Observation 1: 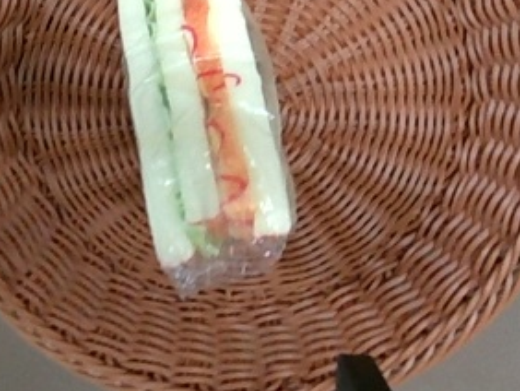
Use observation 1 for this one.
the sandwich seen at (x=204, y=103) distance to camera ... 26 cm.
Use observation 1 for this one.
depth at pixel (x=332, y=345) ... 37 cm.
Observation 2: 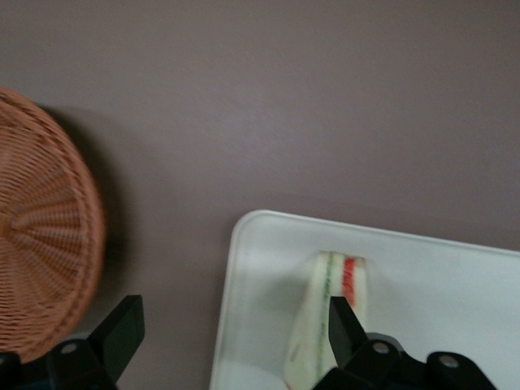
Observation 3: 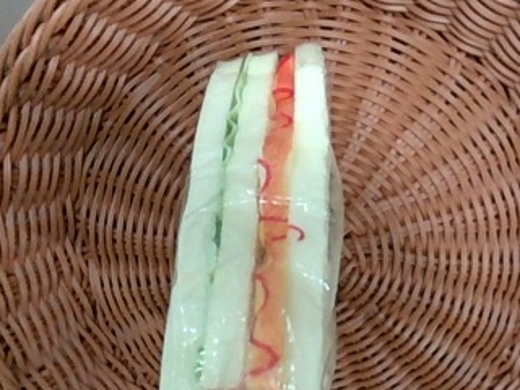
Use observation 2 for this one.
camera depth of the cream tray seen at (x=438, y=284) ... 32 cm.
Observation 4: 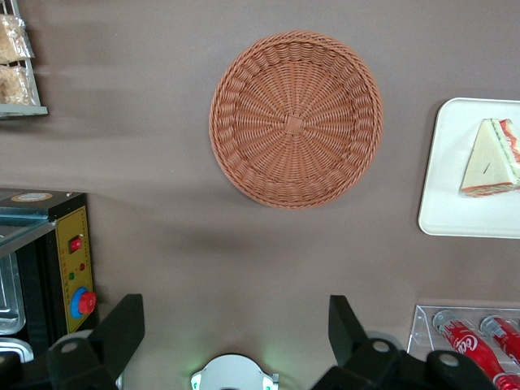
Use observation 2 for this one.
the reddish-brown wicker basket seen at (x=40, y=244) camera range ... 35 cm.
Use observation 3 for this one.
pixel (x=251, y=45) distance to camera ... 28 cm.
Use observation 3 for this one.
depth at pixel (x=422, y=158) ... 27 cm.
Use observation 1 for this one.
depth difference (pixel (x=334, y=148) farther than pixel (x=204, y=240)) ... 11 cm.
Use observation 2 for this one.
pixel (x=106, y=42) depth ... 34 cm.
